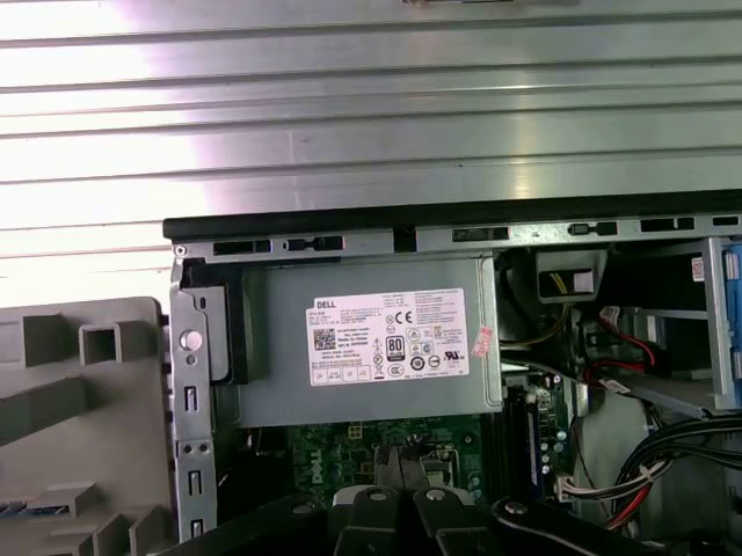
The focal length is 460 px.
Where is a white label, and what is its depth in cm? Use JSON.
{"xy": [400, 335], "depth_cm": 22.5}
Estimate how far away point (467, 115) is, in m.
0.387
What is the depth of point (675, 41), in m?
0.392
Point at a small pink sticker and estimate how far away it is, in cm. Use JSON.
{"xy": [480, 350], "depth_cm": 22.5}
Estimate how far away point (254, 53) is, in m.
0.384
